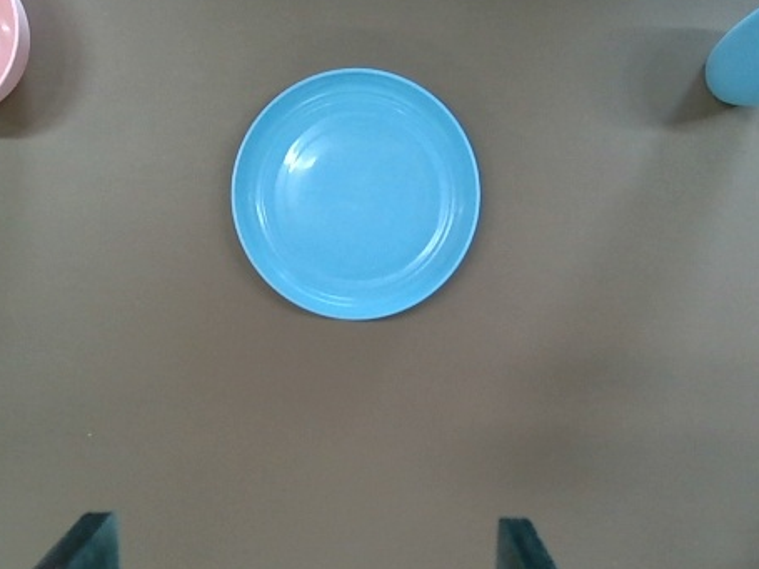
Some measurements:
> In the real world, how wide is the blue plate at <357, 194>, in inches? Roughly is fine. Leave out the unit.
8
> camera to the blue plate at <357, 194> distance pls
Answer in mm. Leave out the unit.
537
